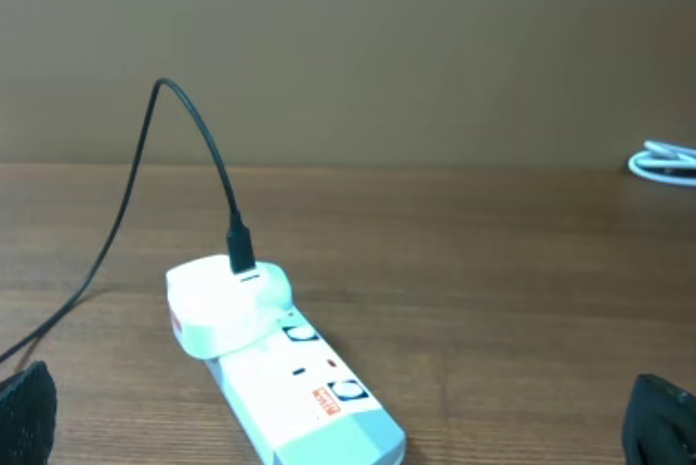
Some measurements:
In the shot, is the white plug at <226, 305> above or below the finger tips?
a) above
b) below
a

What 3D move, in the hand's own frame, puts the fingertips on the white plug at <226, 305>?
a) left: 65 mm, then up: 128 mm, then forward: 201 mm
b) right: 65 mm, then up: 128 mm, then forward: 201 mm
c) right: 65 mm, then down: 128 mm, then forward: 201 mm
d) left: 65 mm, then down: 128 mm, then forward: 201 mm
d

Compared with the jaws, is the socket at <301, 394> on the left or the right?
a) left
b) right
a

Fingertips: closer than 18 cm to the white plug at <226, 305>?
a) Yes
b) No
b

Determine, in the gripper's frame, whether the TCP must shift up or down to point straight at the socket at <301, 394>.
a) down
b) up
a

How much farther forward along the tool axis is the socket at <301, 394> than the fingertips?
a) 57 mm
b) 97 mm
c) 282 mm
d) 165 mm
d

